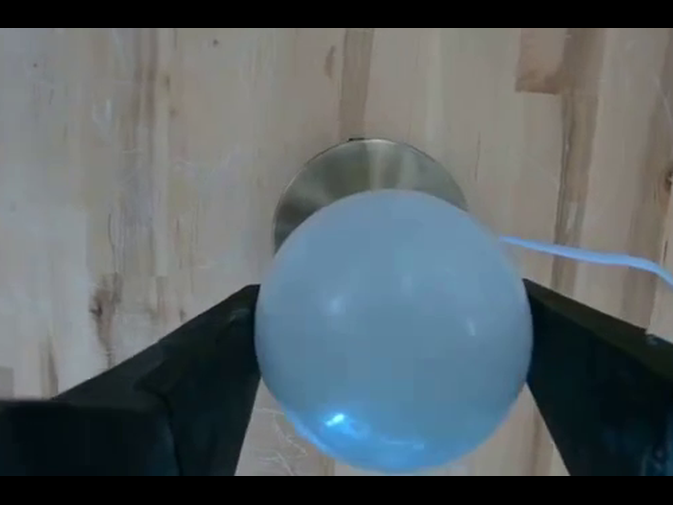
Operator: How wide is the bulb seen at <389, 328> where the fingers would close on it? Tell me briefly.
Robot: Measured across, the bulb seen at <389, 328> comes to 5.7 centimeters.
